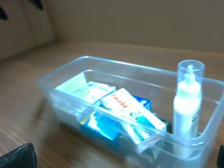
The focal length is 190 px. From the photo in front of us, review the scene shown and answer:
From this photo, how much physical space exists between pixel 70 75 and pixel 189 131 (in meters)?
0.28

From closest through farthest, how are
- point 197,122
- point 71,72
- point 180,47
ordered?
point 197,122 < point 71,72 < point 180,47

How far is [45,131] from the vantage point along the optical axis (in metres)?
0.39

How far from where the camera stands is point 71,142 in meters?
0.35

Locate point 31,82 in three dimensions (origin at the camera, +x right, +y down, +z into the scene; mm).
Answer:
(-245, -5, 611)

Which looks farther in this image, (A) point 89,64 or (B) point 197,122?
(A) point 89,64

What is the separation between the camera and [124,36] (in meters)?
0.77

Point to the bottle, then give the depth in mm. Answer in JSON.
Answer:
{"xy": [187, 117], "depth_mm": 221}

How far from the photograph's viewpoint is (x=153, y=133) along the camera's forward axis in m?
0.20

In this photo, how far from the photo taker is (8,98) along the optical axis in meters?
0.54

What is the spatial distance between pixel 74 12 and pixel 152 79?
683 mm

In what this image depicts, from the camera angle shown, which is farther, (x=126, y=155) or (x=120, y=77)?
(x=120, y=77)

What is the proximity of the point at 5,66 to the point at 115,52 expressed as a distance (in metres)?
0.44

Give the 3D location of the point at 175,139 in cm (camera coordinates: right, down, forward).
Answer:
(6.5, 5.7, 18.8)

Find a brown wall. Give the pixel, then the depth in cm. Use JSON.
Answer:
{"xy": [180, 8], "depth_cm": 57.1}

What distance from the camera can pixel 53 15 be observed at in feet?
3.29

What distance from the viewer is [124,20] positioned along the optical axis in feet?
2.40

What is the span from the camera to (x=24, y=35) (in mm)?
973

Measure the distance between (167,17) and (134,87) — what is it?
0.35 metres
